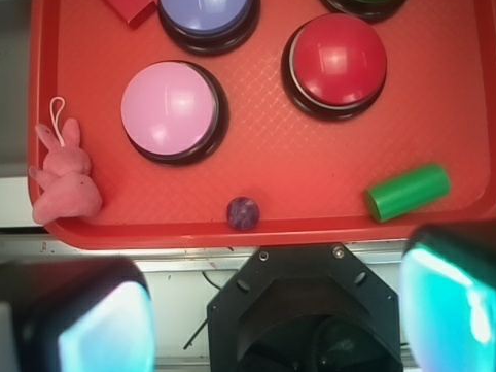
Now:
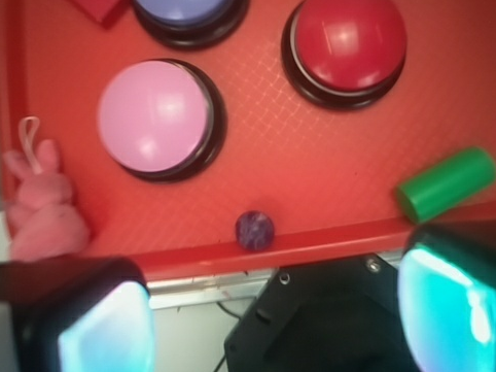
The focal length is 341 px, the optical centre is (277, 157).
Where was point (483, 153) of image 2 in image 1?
[440, 168]
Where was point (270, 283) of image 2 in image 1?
[251, 259]
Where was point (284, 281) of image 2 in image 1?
[263, 259]
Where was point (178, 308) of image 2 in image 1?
[169, 276]
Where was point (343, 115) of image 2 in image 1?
[327, 125]
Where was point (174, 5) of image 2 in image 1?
[194, 16]
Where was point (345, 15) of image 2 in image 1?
[337, 41]
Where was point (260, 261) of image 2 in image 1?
[245, 240]
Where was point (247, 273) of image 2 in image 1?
[232, 249]
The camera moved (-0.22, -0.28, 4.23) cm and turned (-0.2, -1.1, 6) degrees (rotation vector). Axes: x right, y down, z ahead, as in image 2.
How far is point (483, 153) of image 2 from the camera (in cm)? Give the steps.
In image 1: (440, 168)
Lens distortion: too large to triangulate
Depth ≈ 21.9 cm
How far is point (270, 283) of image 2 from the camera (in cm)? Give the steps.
In image 1: (251, 259)
Lens distortion: small
Corrected for the turn = (251, 259) rotated by (0.2, 1.1, -6) degrees = (268, 259)
Shift in y = 259 - 283 = -24 px
Pixels from centre = 259 - 157 = 102 px
Depth = (focal length × move down - pixels from centre × move ahead) / shift = (341 × (-0.28) - 102 × 4.23) / (-24) = (-95.48 - 431.46) / (-24) = -526.94 / (-24) = 22.0 cm
